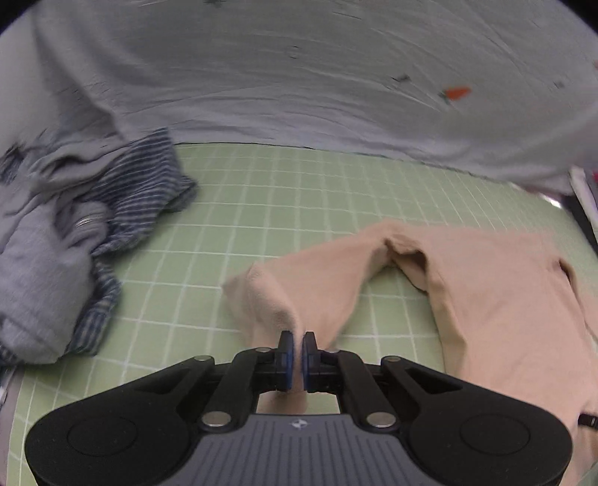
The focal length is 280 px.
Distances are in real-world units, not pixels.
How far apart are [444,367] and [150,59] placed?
684mm

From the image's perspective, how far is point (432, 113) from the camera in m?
0.452

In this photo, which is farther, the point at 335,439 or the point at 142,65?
the point at 142,65

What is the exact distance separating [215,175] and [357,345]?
0.328 meters

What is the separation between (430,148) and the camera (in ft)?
1.648

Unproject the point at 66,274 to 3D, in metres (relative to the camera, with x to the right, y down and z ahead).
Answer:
(-0.195, 0.001, 0.175)

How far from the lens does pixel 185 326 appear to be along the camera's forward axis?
0.779ft

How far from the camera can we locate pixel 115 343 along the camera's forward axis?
216 millimetres

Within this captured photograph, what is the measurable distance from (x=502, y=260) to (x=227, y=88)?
570 mm

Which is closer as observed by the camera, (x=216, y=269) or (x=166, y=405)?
(x=166, y=405)

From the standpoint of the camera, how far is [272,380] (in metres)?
0.097

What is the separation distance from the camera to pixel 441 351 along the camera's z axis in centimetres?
24.0

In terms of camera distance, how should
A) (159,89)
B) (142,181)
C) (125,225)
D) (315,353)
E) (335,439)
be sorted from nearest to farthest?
1. (335,439)
2. (315,353)
3. (125,225)
4. (142,181)
5. (159,89)

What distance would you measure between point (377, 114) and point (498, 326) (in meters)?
0.439

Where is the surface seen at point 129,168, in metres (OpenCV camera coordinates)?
(-0.217, -0.135, 0.294)

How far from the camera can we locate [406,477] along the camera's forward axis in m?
0.041

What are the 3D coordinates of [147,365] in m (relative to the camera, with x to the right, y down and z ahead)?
(-0.131, 0.080, 0.208)

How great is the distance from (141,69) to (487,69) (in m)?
0.691

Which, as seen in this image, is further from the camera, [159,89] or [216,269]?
[159,89]

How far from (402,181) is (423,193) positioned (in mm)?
42

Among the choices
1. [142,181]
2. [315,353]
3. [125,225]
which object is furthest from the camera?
[142,181]

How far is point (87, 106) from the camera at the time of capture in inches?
15.92

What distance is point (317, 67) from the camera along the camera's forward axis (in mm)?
416
